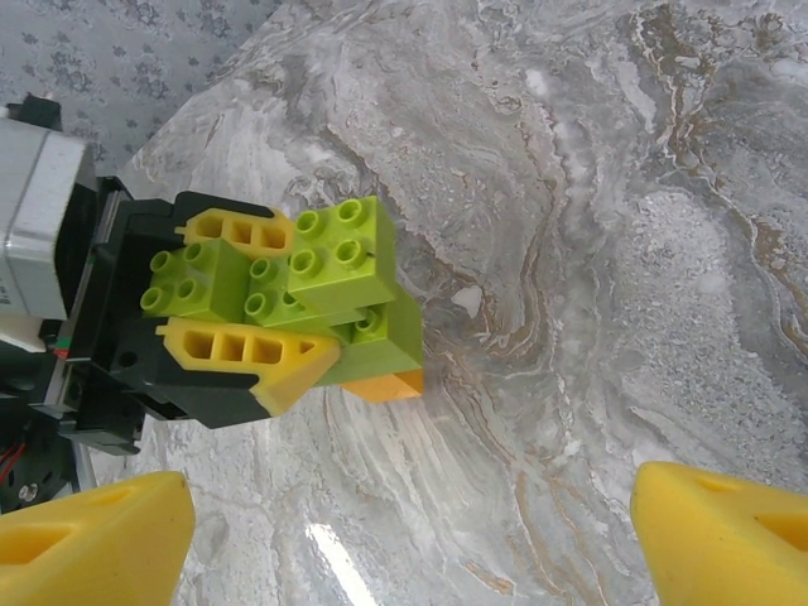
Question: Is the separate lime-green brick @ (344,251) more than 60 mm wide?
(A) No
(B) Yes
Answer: A

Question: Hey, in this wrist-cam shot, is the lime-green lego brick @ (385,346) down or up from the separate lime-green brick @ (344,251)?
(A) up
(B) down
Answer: B

